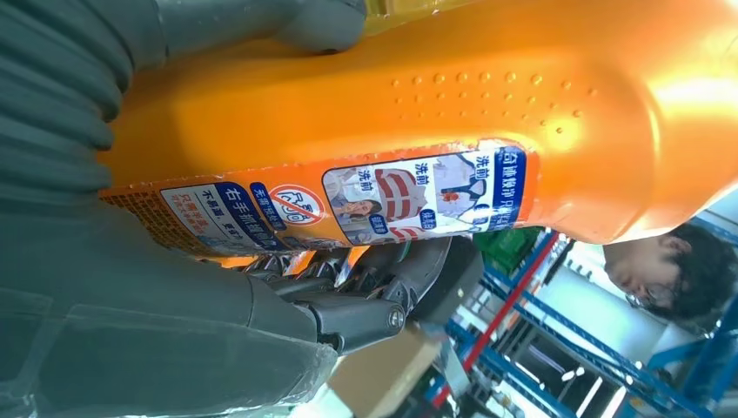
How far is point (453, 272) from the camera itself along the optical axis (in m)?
0.844
